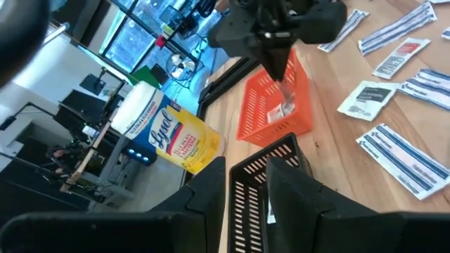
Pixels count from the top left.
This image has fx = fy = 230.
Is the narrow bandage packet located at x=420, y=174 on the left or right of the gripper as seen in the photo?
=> right
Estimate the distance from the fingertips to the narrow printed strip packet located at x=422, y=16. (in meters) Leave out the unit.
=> 0.350
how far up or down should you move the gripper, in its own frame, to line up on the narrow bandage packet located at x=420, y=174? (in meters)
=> 0.054 down
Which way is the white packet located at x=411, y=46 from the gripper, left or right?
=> right
